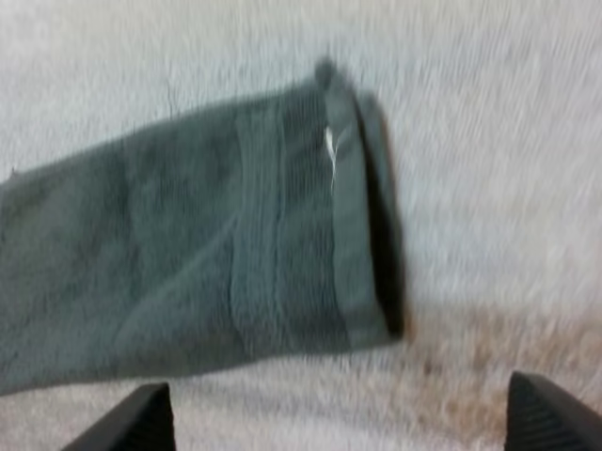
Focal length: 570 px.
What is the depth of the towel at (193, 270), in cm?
31.5
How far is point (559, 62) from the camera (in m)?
0.244
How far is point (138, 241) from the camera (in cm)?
31.9
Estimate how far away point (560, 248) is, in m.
0.236
